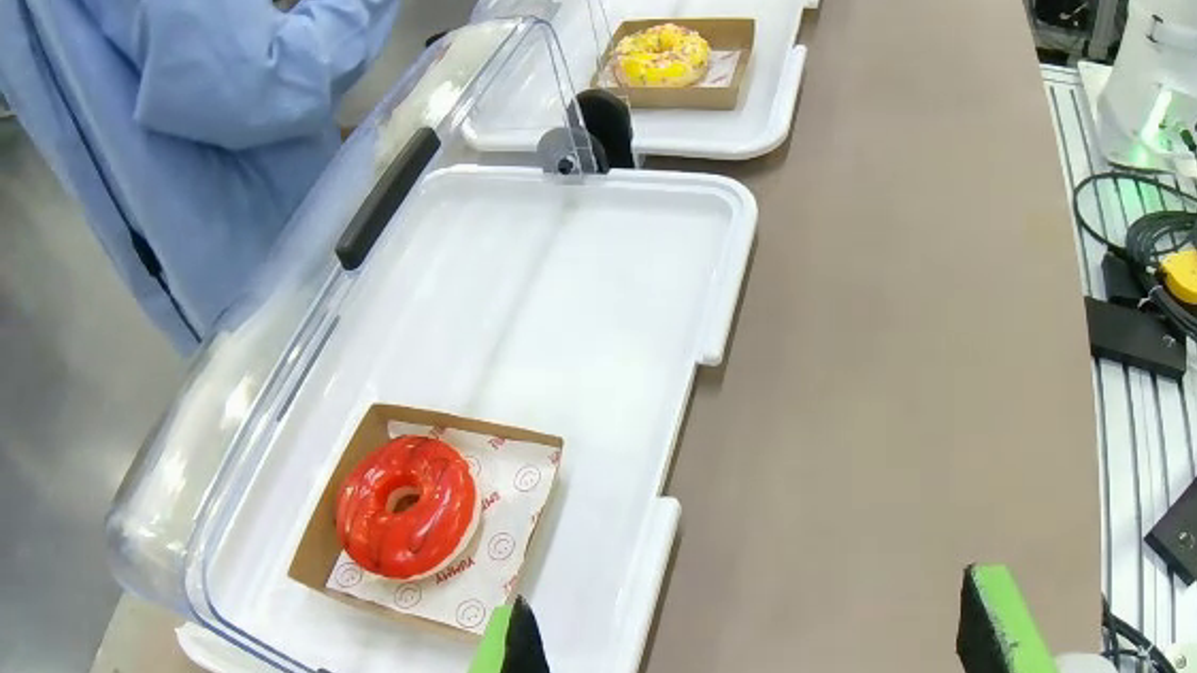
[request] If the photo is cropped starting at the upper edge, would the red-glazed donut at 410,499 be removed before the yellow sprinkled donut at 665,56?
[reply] no
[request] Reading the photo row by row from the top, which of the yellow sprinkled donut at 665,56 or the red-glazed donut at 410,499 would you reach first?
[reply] the yellow sprinkled donut
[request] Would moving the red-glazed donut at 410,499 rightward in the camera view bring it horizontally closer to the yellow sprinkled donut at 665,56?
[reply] yes
